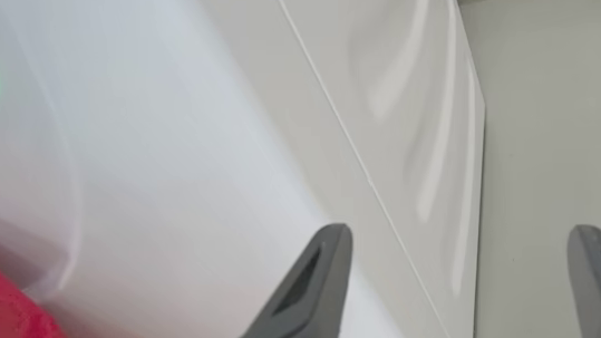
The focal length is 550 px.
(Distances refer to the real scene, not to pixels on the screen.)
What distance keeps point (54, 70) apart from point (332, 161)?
115mm

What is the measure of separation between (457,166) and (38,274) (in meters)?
0.32

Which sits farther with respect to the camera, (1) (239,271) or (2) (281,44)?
(1) (239,271)

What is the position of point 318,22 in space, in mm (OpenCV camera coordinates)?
(9, -68, 260)

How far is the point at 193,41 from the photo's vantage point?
200mm

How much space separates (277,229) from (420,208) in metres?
0.14

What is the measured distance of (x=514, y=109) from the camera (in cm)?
65.6

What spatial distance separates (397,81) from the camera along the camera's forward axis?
0.35 meters

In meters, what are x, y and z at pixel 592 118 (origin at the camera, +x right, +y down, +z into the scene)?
(0.338, -0.058, 0.584)

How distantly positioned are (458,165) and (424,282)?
0.17m

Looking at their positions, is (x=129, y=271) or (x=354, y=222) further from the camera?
(x=129, y=271)

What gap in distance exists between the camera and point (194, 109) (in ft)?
0.73

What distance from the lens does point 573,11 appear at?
751mm

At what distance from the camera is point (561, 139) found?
58.4 centimetres

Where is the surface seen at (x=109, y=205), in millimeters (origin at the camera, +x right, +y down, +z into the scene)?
(-85, 17, 284)

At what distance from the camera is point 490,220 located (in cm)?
55.2

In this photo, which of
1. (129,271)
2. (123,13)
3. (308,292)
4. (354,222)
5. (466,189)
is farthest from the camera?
(466,189)

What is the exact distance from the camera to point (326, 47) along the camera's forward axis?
0.27 metres

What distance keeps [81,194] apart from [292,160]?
0.353ft

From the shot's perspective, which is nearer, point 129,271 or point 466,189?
point 129,271

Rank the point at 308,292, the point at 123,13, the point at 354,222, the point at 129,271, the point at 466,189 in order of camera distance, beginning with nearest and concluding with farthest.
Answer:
the point at 308,292 < the point at 123,13 < the point at 354,222 < the point at 129,271 < the point at 466,189

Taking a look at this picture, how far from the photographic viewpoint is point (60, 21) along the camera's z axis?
0.21 m

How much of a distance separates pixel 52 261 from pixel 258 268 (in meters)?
0.13
